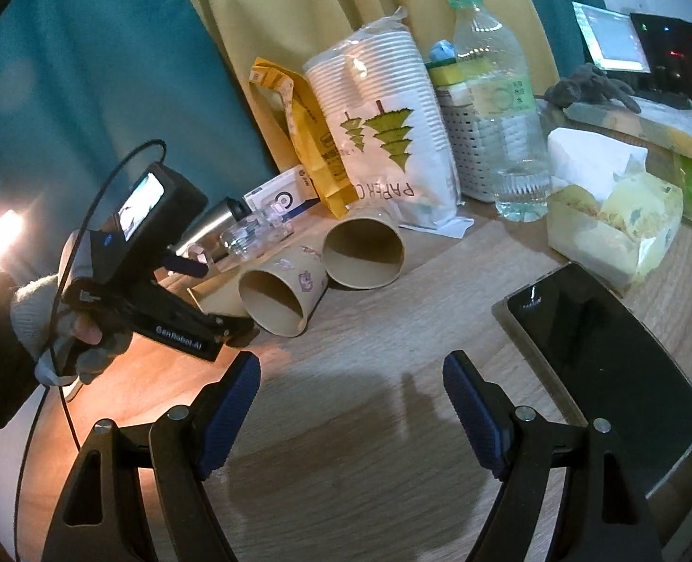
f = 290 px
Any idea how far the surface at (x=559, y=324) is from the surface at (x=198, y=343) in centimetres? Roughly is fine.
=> Around 25 centimeters.
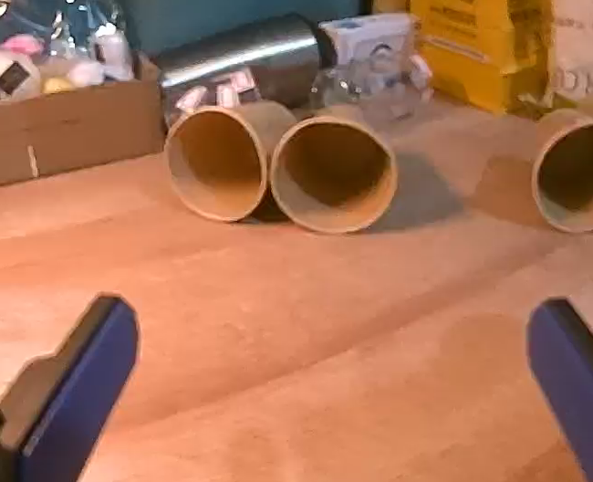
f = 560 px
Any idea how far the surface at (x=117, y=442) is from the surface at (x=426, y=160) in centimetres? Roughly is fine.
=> Around 32 centimeters.
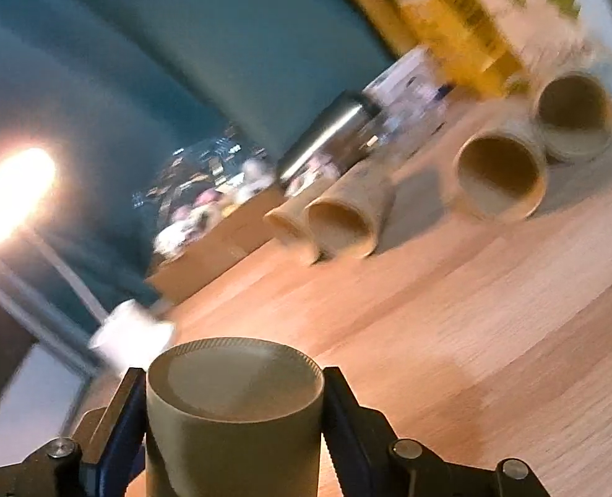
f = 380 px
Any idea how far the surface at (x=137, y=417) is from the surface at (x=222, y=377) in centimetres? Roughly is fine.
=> Around 3 centimeters.
